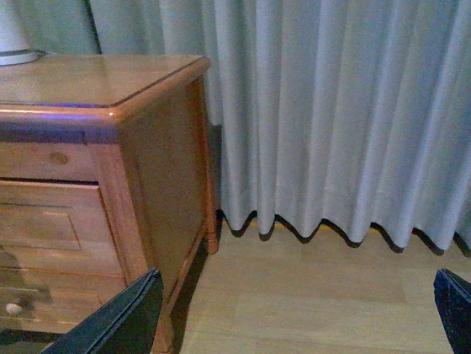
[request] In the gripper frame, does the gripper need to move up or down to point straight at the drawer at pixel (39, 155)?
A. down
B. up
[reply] A.
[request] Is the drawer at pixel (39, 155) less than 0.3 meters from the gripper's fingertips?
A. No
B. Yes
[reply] A.
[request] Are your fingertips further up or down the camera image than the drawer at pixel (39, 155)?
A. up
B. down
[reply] B.
